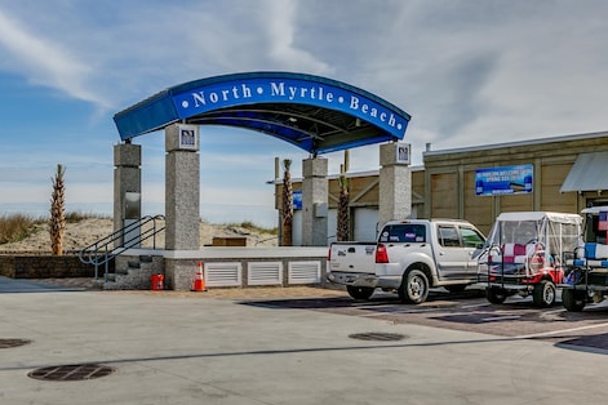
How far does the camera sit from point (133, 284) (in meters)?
18.2

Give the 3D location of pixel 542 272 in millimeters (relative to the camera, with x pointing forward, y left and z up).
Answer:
(15192, -5522, -1639)

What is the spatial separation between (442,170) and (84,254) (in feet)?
71.7

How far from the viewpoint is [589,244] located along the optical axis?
47.0ft

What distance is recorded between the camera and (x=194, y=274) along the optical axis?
59.7 feet

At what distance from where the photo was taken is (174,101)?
707 inches

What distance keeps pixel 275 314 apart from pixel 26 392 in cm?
727

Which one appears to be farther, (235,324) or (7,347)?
(235,324)

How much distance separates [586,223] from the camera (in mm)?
15218

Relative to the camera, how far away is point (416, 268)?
52.2 ft

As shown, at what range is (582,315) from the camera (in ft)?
46.5

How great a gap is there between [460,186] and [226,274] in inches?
804

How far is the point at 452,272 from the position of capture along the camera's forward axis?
16.6 metres

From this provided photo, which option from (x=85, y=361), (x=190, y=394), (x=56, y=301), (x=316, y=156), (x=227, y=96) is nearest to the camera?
(x=190, y=394)

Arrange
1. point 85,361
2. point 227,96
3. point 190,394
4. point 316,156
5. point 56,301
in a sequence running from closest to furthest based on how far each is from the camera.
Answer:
point 190,394 < point 85,361 < point 56,301 < point 227,96 < point 316,156

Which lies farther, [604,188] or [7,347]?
[604,188]

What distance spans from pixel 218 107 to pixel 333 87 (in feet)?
13.1

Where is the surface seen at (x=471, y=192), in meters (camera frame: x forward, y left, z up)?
(35.33, -9.03, 0.51)

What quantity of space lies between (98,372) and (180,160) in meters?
11.5

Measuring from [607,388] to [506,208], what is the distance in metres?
27.5

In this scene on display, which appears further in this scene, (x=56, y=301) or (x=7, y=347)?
(x=56, y=301)

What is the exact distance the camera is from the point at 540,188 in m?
32.6

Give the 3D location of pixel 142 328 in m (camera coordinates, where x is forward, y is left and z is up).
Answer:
(10.83, 2.78, -2.17)
